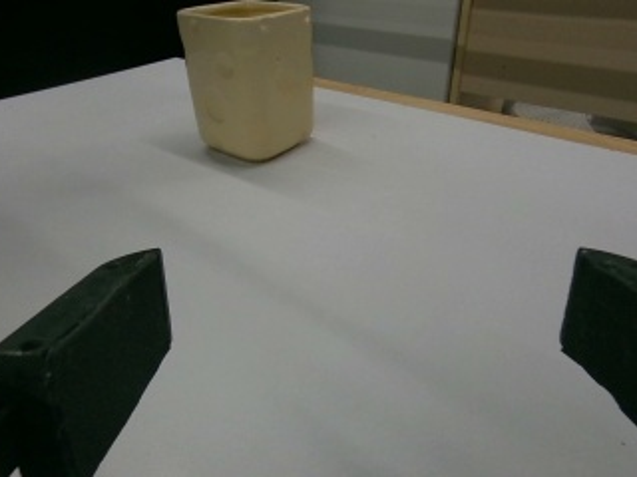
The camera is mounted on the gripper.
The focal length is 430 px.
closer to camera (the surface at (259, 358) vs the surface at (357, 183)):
The surface at (259, 358).
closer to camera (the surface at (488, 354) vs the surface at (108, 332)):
The surface at (108, 332).
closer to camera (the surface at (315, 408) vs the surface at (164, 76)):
The surface at (315, 408).
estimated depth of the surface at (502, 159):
35.0 centimeters.
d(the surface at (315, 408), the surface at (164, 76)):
55.9 centimeters.
